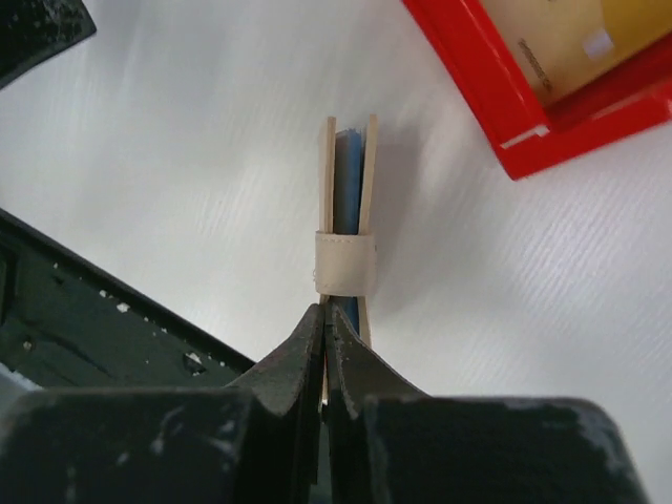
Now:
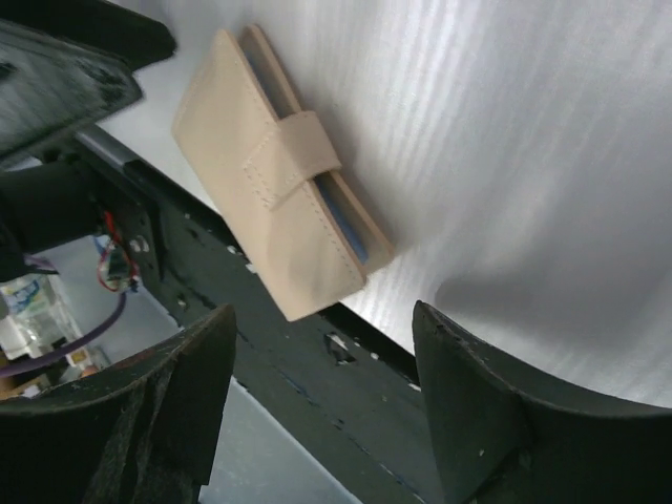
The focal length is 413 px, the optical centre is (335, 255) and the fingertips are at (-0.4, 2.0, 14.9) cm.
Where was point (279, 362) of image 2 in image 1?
[135, 385]
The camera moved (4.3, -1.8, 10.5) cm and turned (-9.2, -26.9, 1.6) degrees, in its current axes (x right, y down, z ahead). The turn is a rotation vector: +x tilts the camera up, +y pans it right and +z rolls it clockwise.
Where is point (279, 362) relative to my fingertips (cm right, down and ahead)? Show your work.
Same point in image 1: (135, 385)
Lens distortion: small
Without the rotation = (135, 385) rotated by (9.2, 26.9, -1.6) degrees = (348, 307)
Disparity in x = 348 - 279 = 69 px
Pixels from centre = 348 - 335 = 13 px
Depth = (focal length * move right - pixels from centre * move ahead) / disparity = (413 * 4.3 - 13 * 10.5) / 69 = (1775.9 - 136.5) / 69 = 1639.4 / 69 = 23.8 cm
Right of the camera = (x - centre x) * depth / focal length = (279 - 335) * 23.8 / 413 = -3.2 cm
Down from the camera = (y - centre y) * depth / focal length = (362 - 255) * 23.8 / 413 = 6.2 cm
From the fingertips = (right, down, depth) - fingertips = (-3.2, 6.2, 23.8) - (-0.4, 2.0, 14.9) = (-2.8, 4.2, 8.9) cm
Between the fingers? no
